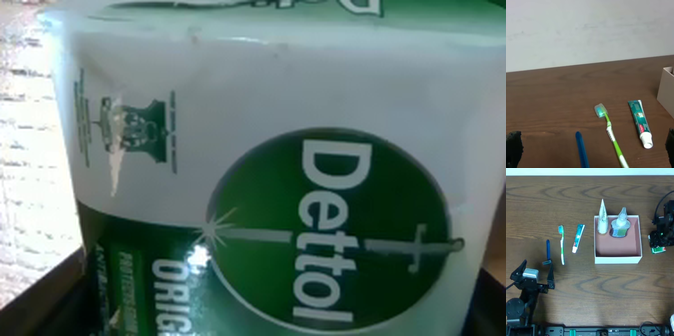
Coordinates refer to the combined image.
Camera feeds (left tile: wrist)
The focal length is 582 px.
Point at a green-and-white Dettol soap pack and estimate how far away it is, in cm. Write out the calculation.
Position in the image: (292, 157)
Endpoints: (74, 183), (503, 183)
Span in pixels = 503 − 74 = 429 px
Physical span ≈ 5.0 cm
Depth = focal length × physical span / span in pixels = 582 × 5.0 / 429 = 6.8 cm
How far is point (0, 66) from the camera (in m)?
0.094
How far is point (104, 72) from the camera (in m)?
0.062
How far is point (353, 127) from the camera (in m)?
0.061
